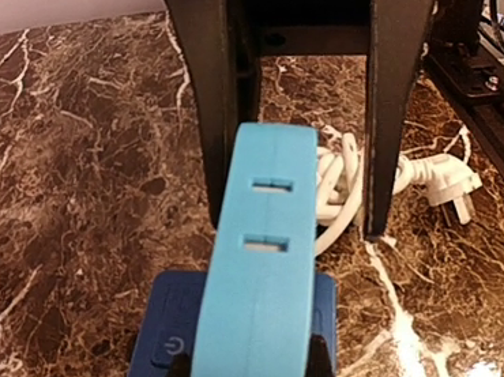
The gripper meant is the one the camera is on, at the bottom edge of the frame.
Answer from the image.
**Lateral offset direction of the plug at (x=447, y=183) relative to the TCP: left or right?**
Right, I think.

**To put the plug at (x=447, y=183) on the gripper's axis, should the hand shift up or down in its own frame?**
Move the gripper down.

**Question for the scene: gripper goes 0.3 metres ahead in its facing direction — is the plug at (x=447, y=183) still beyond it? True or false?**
false

